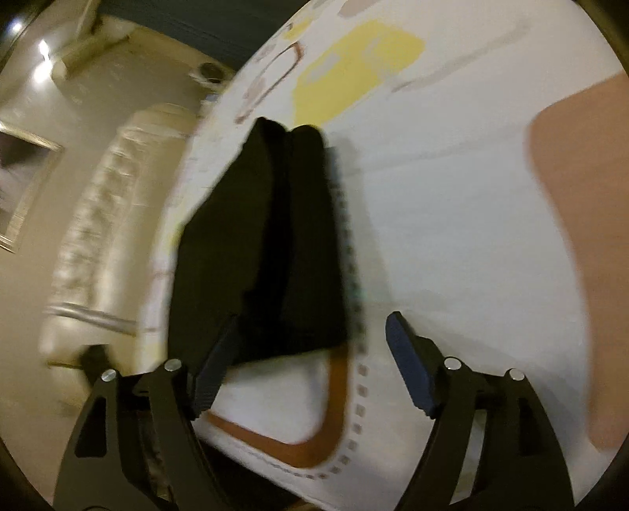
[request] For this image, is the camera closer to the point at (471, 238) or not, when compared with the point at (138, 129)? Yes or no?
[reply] Yes.
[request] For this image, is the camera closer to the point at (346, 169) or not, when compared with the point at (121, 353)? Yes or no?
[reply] Yes.
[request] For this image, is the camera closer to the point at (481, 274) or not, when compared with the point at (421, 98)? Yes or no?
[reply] Yes.
